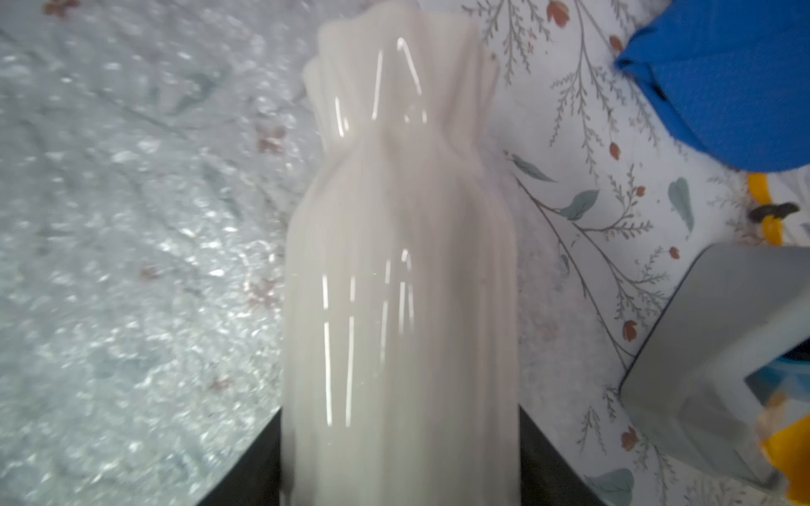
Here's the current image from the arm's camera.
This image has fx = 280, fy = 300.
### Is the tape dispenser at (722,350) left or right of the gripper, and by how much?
Right by 0.153 m.

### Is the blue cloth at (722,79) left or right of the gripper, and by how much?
Right by 0.176 m.

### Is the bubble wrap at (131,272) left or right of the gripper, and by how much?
Left by 0.107 m.

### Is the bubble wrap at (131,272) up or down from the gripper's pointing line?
Up.

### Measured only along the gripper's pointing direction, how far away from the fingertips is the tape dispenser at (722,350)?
0.040 m.

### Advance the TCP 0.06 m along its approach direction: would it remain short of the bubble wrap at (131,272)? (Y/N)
N.

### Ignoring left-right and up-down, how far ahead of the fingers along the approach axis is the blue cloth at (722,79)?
0.117 m.

